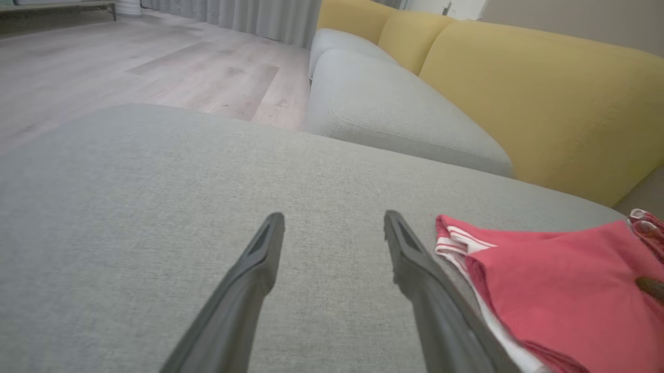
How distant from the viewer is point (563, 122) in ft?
2.073

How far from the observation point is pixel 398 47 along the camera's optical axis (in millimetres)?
1920

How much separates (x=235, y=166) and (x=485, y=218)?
0.298m

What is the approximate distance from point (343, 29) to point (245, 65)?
3.701 ft

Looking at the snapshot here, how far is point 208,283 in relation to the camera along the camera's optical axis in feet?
0.548

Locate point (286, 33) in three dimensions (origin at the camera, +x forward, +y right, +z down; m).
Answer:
(3.164, -0.572, -2.089)

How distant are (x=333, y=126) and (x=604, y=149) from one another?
2.201 feet

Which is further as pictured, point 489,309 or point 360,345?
point 489,309

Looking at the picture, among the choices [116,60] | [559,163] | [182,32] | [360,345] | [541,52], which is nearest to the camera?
[360,345]

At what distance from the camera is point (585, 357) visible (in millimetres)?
171

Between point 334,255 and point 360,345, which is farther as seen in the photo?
point 334,255

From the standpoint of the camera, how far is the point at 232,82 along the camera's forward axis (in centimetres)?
159.5

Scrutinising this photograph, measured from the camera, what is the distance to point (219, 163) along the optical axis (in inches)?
10.68

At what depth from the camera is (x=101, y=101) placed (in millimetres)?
1030

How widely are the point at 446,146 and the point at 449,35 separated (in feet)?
3.253

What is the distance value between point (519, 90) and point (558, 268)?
0.802m

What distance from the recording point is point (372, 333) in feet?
0.551

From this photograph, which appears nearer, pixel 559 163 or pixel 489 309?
pixel 489 309

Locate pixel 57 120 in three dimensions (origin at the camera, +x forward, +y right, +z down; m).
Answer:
(0.853, -0.984, -0.278)

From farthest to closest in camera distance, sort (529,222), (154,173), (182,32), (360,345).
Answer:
1. (182,32)
2. (529,222)
3. (154,173)
4. (360,345)

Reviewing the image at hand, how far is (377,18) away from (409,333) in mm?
2894

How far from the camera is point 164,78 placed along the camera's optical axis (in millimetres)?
1380

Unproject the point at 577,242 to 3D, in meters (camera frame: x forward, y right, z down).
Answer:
(0.244, 0.247, 0.045)
